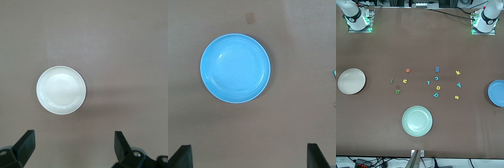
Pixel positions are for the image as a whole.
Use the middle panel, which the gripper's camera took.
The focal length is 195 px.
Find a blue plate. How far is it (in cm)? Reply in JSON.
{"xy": [234, 68], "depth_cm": 56.6}
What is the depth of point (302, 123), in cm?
59.7
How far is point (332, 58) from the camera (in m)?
0.56
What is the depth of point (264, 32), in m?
0.56
